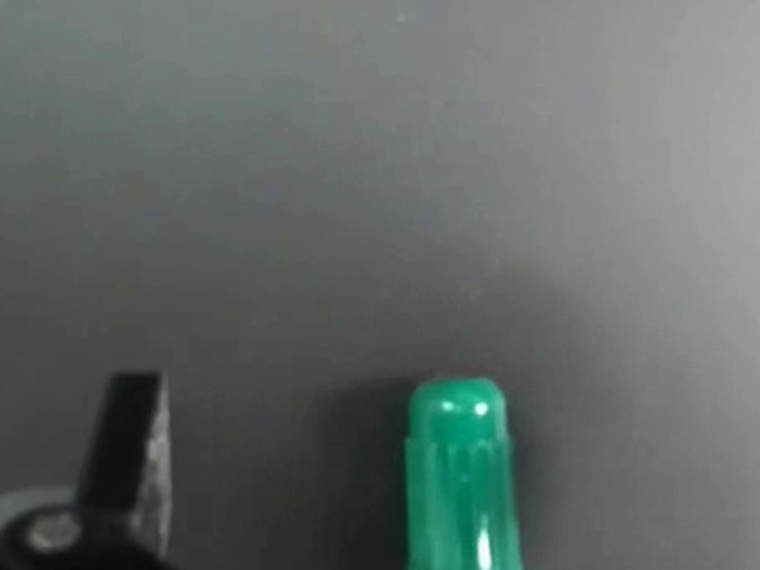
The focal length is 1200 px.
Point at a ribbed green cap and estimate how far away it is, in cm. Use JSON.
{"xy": [457, 449], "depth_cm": 17.9}
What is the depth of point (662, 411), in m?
0.19
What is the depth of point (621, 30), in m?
0.19
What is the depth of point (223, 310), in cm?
19.2
